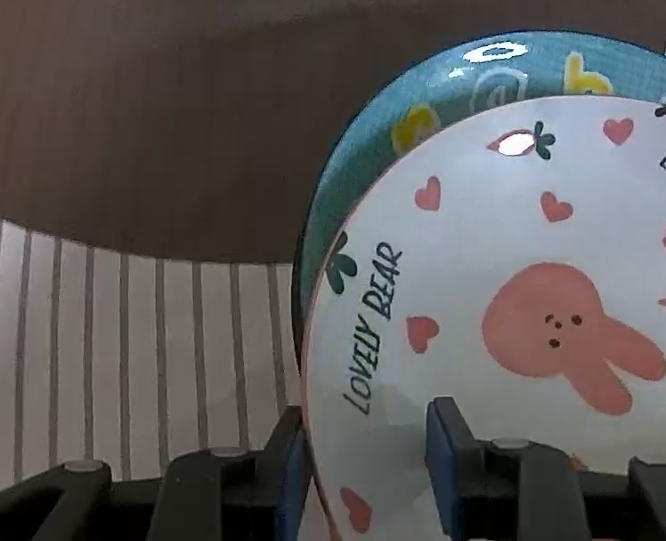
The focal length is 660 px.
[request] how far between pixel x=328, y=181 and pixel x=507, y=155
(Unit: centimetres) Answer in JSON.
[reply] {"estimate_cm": 5.7}
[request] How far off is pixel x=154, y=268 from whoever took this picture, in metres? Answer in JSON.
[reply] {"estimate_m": 0.219}
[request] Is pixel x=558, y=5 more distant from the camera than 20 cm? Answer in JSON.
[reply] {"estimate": true}
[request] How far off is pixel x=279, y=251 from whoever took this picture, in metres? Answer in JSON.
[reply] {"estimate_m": 0.224}
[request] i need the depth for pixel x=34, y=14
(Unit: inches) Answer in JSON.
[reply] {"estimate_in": 10.3}
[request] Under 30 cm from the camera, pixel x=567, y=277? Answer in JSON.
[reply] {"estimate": true}
